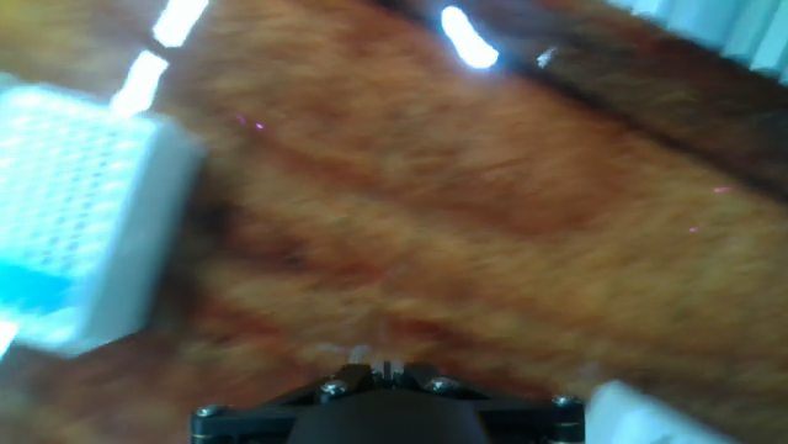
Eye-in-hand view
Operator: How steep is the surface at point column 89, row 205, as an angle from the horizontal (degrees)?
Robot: 2°
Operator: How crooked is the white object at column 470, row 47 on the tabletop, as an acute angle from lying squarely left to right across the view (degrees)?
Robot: 50°
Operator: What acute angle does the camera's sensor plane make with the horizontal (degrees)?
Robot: 3°
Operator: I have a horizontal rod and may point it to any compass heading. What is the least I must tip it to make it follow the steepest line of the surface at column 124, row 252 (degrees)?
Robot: 88°
